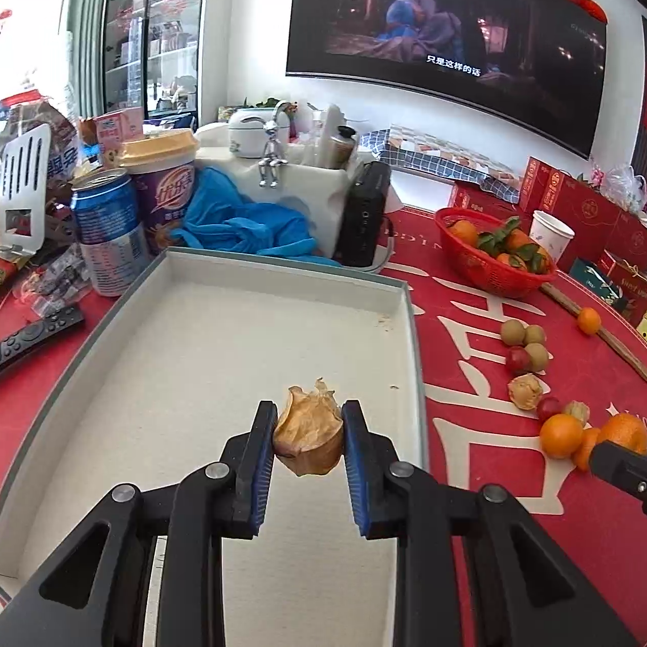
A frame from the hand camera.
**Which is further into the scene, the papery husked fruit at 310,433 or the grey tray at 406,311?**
The grey tray

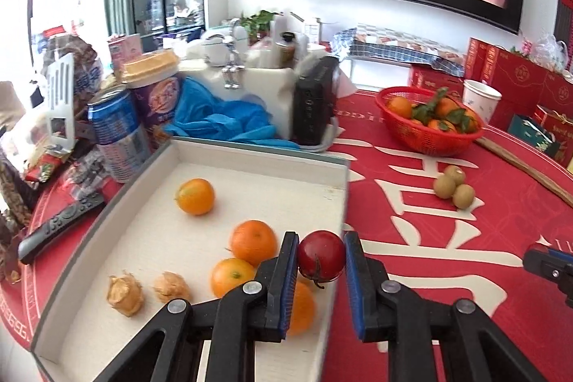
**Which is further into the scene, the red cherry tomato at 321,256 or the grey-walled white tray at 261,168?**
The grey-walled white tray

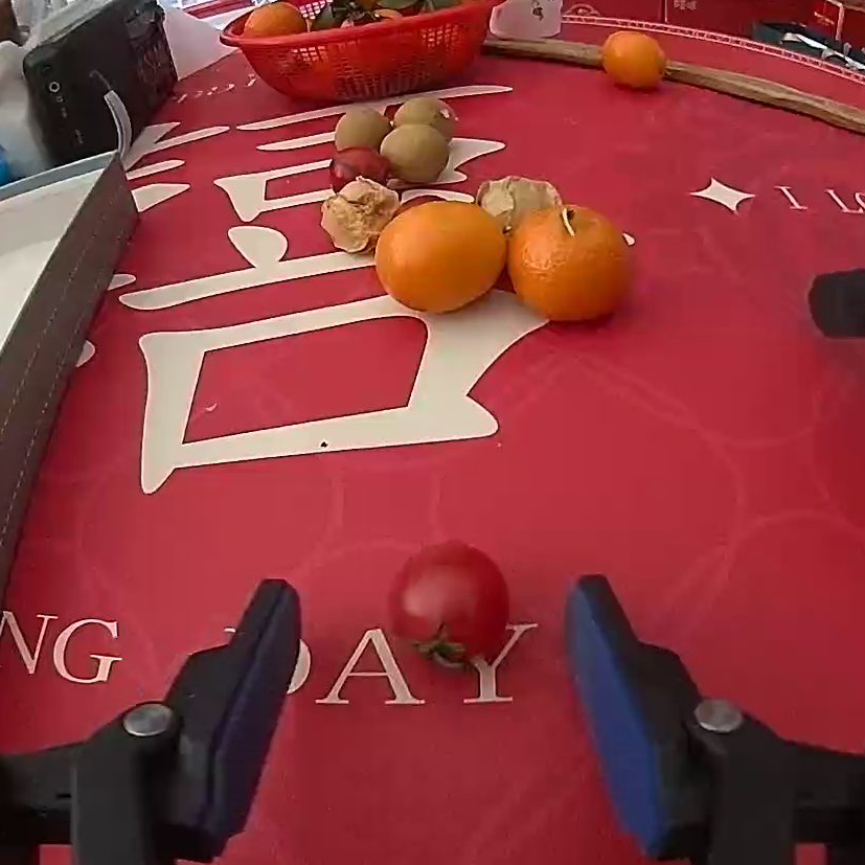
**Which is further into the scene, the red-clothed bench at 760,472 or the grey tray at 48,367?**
The grey tray

